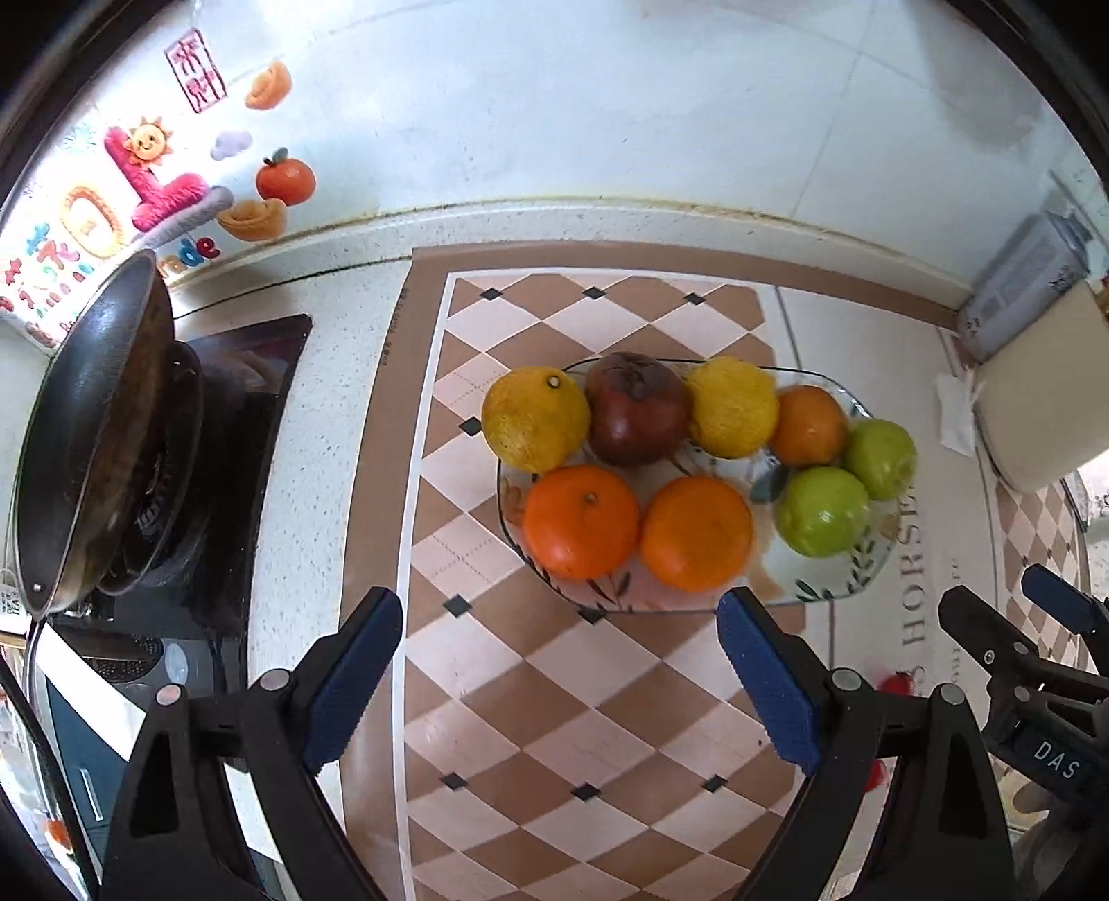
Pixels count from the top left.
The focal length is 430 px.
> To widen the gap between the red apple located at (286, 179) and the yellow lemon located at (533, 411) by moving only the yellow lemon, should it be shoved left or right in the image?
right
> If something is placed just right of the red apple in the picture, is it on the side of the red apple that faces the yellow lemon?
yes
